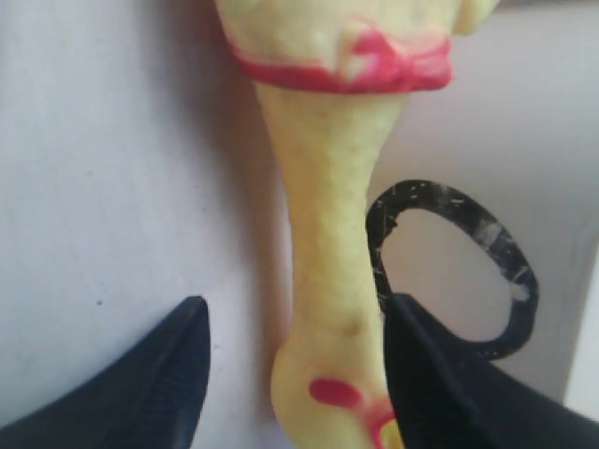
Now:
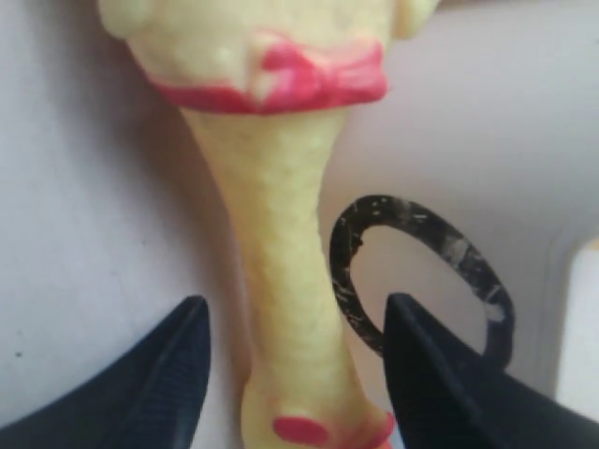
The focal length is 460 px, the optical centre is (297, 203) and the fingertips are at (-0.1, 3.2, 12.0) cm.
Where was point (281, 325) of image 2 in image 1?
[326, 292]
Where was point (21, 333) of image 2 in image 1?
[103, 284]
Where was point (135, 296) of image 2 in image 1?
[193, 259]
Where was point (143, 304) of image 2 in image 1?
[200, 267]
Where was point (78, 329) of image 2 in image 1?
[146, 285]
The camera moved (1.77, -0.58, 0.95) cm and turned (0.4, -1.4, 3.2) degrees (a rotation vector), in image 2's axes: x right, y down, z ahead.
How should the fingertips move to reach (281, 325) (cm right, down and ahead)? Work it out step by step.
Match in image 1: (326, 292)
Lens distortion: small
With the camera's turn undone = (326, 292) rotated by (-0.4, 1.4, -3.2) degrees = (342, 293)
Parallax in x = 342 - 281 = 61 px
Pixels from centre = 342 - 297 = 45 px
Depth = (focal length * move right - pixels from centre * move ahead) / parallax = (460 * 1.77 - 45 * 0.95) / 61 = (814.2 - 42.75) / 61 = 771.45 / 61 = 12.6 cm
Right of the camera = (x - centre x) * depth / focal length = (281 - 297) * 12.6 / 460 = -0.4 cm
Down from the camera = (y - centre y) * depth / focal length = (325 - 203) * 12.6 / 460 = 3.3 cm
From the fingertips = (right, down, depth) - fingertips = (-0.4, 3.3, 12.6) - (-0.1, 3.2, 12.0) = (-0.3, 0.1, 0.6) cm
Between the fingers? maybe
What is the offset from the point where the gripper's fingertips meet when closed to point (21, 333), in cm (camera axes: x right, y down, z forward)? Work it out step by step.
Match in image 1: (103, 284)
Lens distortion: small
With the camera's turn undone = (103, 284) rotated by (-0.4, 1.4, -3.2) degrees = (121, 297)
Parallax in x = 121 - 21 = 100 px
Pixels from centre = 121 - 297 = -176 px
Depth = (focal length * move right - pixels from centre * move ahead) / parallax = (460 * 1.77 - (-176) * 0.95) / 100 = (814.2 - (-167.2)) / 100 = 981.4 / 100 = 9.8 cm
Right of the camera = (x - centre x) * depth / focal length = (21 - 297) * 9.8 / 460 = -5.9 cm
Down from the camera = (y - centre y) * depth / focal length = (333 - 203) * 9.8 / 460 = 2.8 cm
From the fingertips = (right, down, depth) - fingertips = (-5.9, 2.8, 9.8) - (-0.1, 3.2, 12.0) = (-5.8, -0.4, -2.2) cm
Between the fingers? no
